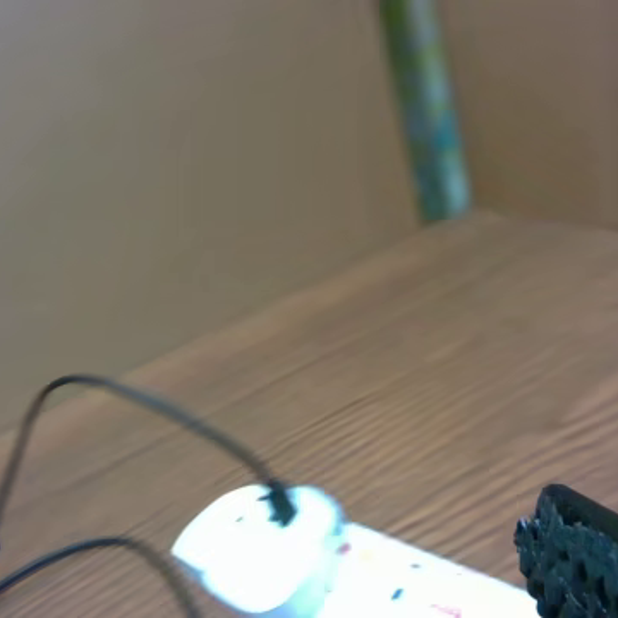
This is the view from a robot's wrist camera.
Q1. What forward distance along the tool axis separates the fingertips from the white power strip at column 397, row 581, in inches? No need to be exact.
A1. 4 in.

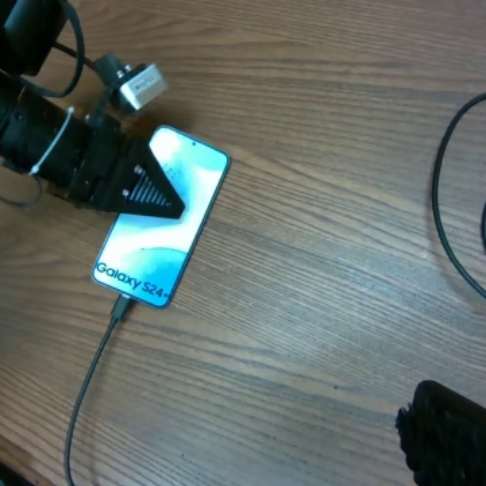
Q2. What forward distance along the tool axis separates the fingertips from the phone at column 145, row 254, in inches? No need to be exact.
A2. 12 in.

